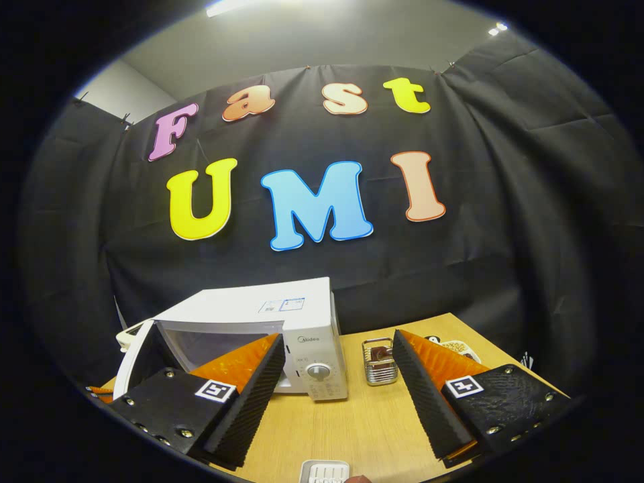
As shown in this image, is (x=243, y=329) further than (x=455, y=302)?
No

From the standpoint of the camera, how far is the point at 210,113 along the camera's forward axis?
70.2cm

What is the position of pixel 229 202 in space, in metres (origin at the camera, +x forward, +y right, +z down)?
(0.689, -0.324, -0.152)

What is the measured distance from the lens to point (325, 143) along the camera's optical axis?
697 millimetres

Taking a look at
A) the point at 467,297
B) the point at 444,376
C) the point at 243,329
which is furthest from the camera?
the point at 467,297

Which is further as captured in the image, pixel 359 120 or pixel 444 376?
pixel 359 120

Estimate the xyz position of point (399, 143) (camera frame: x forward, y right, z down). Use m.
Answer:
(0.691, 0.283, -0.420)

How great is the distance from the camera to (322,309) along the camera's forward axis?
0.36 meters

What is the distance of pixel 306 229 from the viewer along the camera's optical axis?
694 mm

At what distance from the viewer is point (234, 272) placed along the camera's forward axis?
69.2 centimetres

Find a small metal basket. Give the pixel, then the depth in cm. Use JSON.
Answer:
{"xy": [380, 362], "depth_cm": 35.2}

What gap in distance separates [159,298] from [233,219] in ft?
1.72

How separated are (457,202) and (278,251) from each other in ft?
2.19

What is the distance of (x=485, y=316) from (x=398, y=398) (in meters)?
0.55

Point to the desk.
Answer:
(362, 422)

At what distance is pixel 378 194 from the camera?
0.69 meters

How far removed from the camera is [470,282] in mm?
639

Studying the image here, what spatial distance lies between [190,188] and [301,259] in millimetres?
534

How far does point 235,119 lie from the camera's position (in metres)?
0.70
